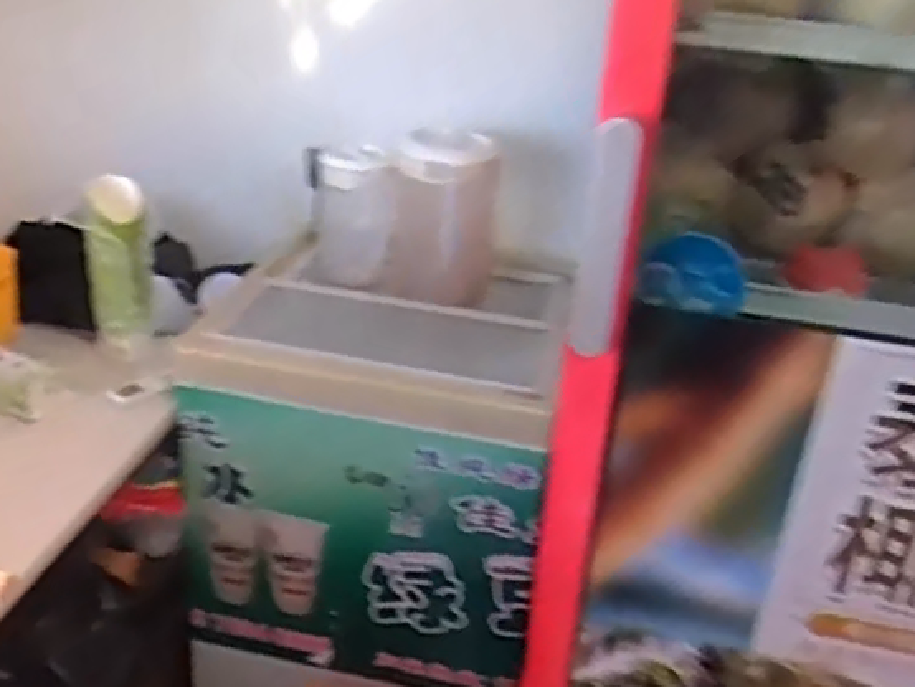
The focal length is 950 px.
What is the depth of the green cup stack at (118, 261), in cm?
149.1
